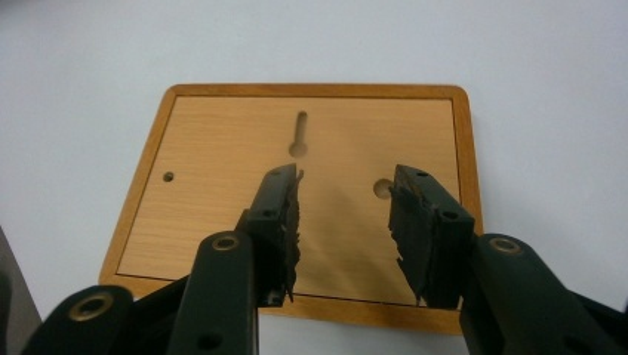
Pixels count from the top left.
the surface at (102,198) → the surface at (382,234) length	16.1 cm
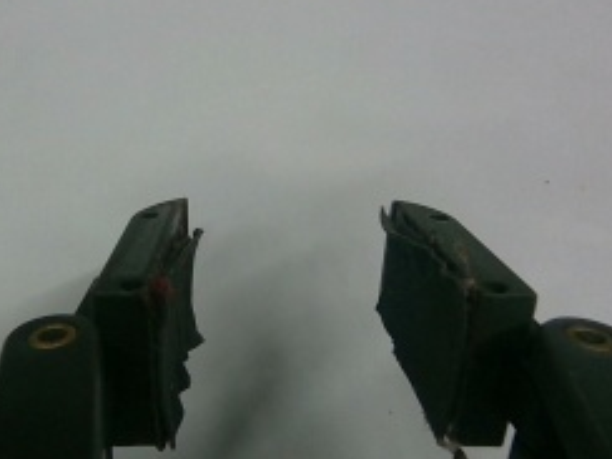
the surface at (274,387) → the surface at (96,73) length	11.6 cm
